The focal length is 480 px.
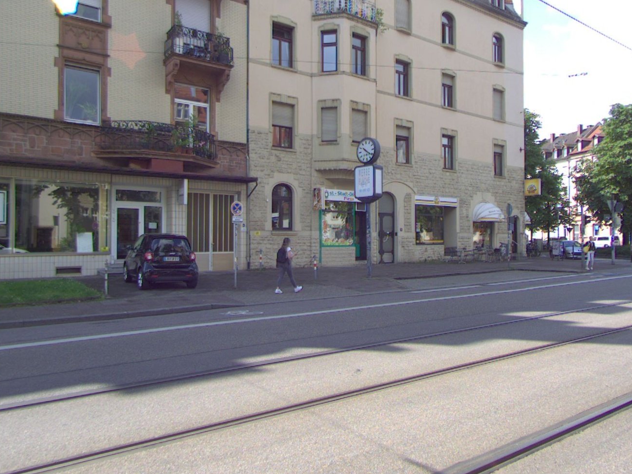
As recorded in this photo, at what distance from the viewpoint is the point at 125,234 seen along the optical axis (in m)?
22.1

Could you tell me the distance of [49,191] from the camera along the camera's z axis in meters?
19.9

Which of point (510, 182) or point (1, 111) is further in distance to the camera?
point (510, 182)

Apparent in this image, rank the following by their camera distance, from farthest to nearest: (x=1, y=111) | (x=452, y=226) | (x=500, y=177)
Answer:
(x=500, y=177) → (x=452, y=226) → (x=1, y=111)

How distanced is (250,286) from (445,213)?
17.7m

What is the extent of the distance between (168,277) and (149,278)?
0.54 metres

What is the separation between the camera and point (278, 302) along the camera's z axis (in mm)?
11712

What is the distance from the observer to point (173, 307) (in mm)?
10830

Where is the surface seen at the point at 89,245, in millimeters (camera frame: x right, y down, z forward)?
(-7868, 282, 16273)

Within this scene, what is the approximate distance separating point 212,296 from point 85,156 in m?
7.75

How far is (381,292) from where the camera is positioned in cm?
1405

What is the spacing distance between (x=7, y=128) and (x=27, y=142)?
2.26 feet

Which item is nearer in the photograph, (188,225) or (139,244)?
(139,244)

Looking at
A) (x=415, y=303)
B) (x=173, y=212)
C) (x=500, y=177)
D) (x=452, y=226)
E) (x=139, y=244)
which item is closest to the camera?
(x=415, y=303)

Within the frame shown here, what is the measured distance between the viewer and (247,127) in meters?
19.9

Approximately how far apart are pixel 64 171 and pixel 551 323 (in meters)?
14.8

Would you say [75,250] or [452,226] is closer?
[75,250]

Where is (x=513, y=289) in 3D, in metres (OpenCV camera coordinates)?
(5.74, 1.48, 14.25)

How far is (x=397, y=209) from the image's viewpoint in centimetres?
2539

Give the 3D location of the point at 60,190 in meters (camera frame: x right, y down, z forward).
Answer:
(-11.13, -1.93, 20.23)

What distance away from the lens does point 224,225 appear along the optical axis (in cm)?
1950

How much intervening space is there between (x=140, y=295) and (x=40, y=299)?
2.19 meters

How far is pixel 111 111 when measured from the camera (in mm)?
16494
